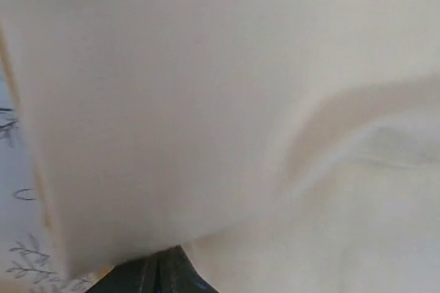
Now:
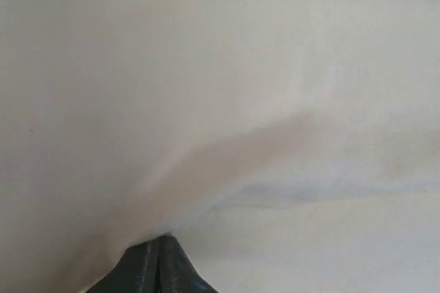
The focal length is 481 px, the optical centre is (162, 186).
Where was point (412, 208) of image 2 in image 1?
out of view
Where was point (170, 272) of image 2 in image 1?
on the gripper
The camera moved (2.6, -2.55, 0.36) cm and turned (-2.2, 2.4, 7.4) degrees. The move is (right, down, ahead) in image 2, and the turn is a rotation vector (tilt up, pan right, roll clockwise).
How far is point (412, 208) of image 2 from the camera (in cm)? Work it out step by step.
Match in image 1: out of view, so can't triangulate
Depth by eye ≈ 14.3 cm
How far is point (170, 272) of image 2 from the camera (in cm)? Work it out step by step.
Match in image 1: it moves with the camera, so can't triangulate
Depth by eye ≈ 10.7 cm
